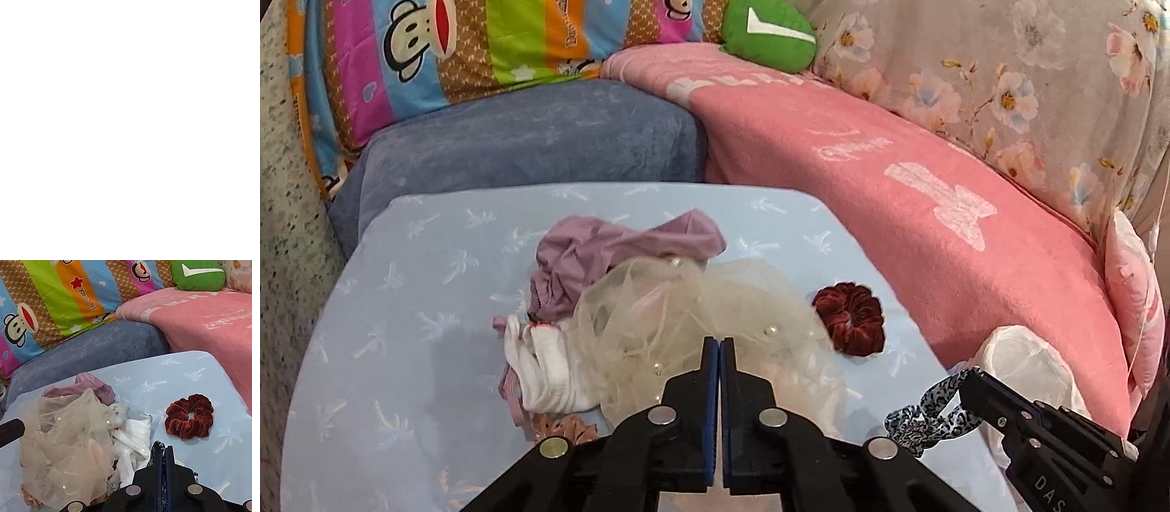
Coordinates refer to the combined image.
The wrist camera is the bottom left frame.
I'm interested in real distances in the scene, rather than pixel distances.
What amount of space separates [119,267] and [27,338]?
2.064 feet

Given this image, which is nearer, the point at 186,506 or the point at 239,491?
the point at 186,506

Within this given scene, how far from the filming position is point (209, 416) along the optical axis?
0.24 metres

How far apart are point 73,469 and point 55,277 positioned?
94.0 centimetres

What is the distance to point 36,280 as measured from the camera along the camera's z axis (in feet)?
2.43

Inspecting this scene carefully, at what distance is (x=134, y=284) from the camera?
100.2 centimetres

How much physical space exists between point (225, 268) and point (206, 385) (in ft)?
3.51

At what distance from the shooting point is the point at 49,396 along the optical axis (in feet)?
0.93

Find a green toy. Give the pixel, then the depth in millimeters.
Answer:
(197, 271), 962 millimeters

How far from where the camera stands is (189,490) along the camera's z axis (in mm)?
68

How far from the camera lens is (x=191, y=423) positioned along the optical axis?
23.4 centimetres

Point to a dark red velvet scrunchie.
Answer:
[189, 416]

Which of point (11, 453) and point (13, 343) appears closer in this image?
point (11, 453)

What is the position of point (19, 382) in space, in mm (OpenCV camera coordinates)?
(-471, -31, 713)

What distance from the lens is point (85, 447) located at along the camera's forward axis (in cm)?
20.5

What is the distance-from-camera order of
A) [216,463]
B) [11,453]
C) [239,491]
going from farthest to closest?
1. [11,453]
2. [216,463]
3. [239,491]

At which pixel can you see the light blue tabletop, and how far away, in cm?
[222, 447], 21.3 cm

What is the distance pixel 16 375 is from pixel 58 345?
284mm

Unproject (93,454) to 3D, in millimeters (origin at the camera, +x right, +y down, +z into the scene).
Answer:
(-40, 76, 200)

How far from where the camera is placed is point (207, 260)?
944mm

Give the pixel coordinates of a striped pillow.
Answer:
(43, 282)
